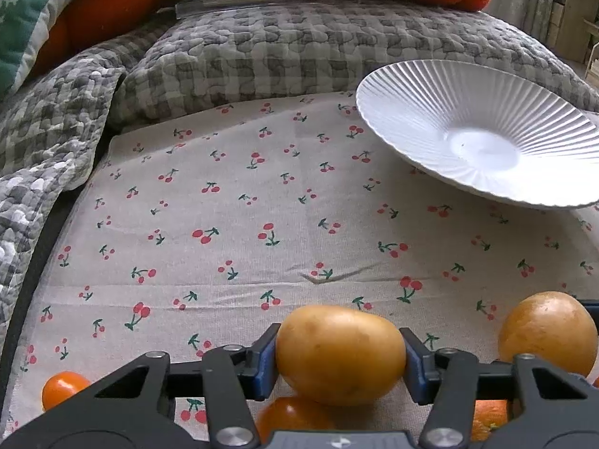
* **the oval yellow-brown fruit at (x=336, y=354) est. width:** 46 millimeters
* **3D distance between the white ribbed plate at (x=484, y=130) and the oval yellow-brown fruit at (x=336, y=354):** 256 millimeters
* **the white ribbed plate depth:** 284 millimeters
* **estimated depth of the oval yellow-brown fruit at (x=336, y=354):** 114 millimeters
